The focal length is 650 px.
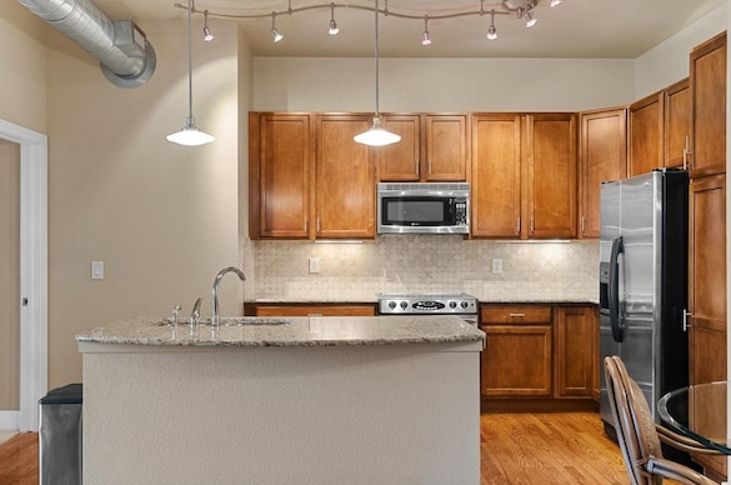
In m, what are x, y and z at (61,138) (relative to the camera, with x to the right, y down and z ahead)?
(-2.18, -0.75, 4.61)

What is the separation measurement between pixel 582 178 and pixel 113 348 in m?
3.81

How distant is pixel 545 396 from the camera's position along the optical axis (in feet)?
16.6

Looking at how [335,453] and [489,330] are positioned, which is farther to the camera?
[489,330]

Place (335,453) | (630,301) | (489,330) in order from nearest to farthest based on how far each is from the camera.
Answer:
(335,453) < (630,301) < (489,330)

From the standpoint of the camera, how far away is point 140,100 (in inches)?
181

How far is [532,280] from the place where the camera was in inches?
222

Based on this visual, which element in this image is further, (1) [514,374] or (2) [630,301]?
(1) [514,374]

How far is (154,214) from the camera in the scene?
15.2 ft

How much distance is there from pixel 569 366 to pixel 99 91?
4060mm

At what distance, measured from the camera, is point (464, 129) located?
17.3 ft

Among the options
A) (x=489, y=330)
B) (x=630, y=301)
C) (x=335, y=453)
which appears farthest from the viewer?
(x=489, y=330)

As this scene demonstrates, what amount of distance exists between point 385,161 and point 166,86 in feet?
5.77

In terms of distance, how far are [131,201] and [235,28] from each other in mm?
1456

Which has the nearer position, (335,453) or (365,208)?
(335,453)

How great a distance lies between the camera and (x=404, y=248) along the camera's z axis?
559 centimetres

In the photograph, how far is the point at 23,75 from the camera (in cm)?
428

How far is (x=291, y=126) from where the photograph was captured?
5.18 m

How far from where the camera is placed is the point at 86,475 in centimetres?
299

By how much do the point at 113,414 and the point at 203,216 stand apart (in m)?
1.93

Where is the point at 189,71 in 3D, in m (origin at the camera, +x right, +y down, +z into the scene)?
(-1.16, -1.13, 4.25)

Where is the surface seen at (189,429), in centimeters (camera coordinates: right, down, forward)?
(-82, 87, 300)

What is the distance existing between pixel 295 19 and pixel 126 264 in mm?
2128
